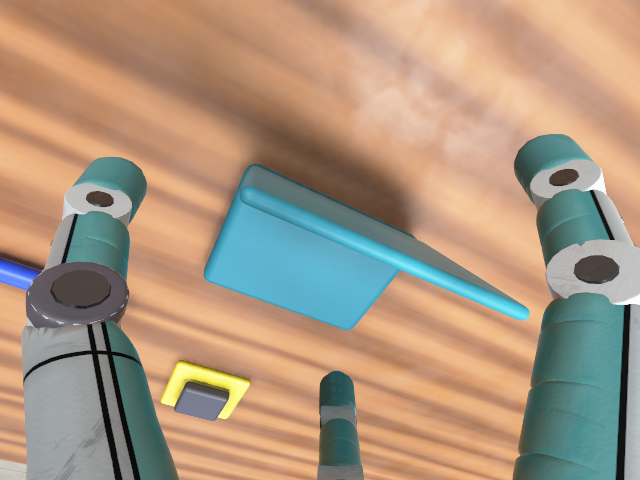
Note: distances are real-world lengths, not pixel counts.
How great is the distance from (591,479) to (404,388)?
1.231 ft

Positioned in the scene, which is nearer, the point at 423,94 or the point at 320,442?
the point at 320,442

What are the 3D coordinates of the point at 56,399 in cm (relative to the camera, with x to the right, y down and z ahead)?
(-3.7, 2.2, 4.8)

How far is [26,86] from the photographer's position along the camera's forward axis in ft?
0.682

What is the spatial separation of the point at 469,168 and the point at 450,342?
185 millimetres

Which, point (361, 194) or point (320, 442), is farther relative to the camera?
point (361, 194)

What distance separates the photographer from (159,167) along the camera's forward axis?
0.237 meters

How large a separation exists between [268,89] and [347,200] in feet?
0.301

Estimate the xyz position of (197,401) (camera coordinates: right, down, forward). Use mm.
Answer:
(-128, 169, 358)

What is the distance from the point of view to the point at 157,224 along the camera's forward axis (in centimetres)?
26.3

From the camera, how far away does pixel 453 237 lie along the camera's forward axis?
27.1 cm

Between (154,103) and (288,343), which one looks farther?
(288,343)

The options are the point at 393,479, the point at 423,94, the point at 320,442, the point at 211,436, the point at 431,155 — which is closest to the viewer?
the point at 320,442

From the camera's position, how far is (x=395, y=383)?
1.242 ft

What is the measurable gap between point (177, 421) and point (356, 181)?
1.234 ft

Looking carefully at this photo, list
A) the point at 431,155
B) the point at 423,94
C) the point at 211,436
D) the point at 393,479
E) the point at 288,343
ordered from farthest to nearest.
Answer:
1. the point at 393,479
2. the point at 211,436
3. the point at 288,343
4. the point at 431,155
5. the point at 423,94

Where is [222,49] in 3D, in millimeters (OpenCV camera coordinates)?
(-56, -110, 197)

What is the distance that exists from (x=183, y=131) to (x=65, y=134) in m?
0.078

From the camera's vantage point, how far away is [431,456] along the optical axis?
1.553 ft

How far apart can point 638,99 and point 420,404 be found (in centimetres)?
34.7

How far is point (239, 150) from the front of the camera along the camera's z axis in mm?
231

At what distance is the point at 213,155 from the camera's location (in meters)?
0.233

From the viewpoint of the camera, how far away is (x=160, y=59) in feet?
0.657
